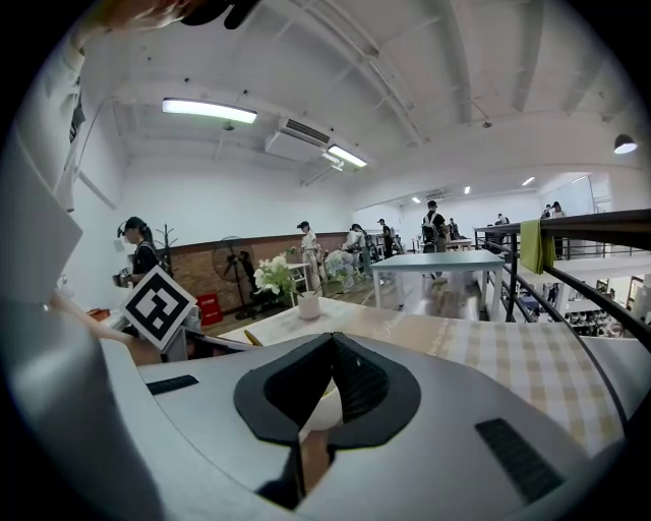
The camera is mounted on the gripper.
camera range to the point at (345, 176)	487 centimeters.
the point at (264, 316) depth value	234 centimeters.
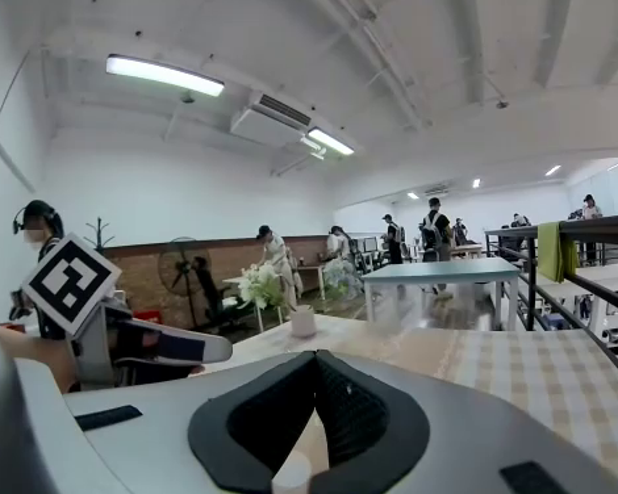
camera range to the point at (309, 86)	246 centimeters.
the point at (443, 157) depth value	343 centimeters.
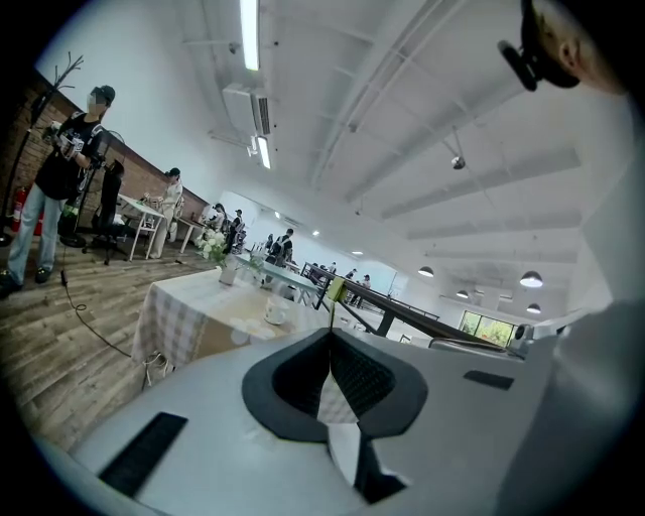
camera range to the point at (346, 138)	252 centimeters.
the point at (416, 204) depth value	362 centimeters.
